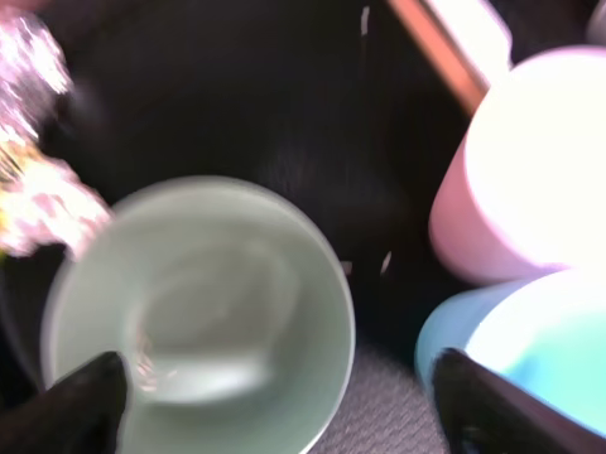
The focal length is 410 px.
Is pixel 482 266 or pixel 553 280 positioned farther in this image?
pixel 482 266

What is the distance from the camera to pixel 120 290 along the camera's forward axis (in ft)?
0.61

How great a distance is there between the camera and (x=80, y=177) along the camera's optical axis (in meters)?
0.22

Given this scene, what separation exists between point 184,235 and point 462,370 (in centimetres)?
14.5

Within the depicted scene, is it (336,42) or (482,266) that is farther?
(336,42)

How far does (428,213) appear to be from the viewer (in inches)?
8.57

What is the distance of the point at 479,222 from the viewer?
0.452 ft

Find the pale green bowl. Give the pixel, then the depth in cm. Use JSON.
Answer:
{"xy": [200, 296], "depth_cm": 20.1}

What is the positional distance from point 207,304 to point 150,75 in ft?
0.47

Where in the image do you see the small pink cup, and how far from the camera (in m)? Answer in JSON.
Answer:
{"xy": [556, 164], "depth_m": 0.134}

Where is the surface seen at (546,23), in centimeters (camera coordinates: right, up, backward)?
(14.1, 11.9, -24.4)

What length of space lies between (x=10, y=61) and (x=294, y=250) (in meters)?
0.19

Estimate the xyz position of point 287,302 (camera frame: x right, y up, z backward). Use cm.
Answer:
(-0.8, -3.6, -19.9)

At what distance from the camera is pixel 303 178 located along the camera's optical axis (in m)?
0.22

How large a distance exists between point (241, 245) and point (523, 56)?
0.20 meters

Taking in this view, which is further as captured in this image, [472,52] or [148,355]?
[472,52]

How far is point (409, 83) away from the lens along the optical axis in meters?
0.24

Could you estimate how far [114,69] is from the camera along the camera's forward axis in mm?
240

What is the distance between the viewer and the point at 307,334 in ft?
0.63
